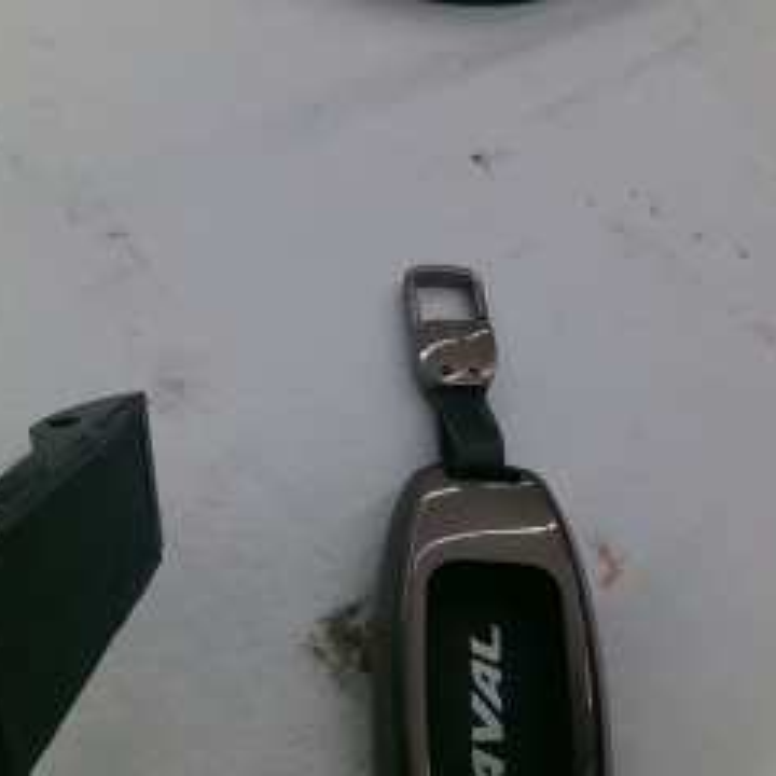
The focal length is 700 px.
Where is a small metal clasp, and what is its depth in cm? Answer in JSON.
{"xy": [454, 344], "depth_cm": 17.8}
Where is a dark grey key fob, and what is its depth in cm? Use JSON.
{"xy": [486, 687], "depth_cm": 12.8}
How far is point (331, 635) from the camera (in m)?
0.14
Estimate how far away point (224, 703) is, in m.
0.13
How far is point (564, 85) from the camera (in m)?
0.27
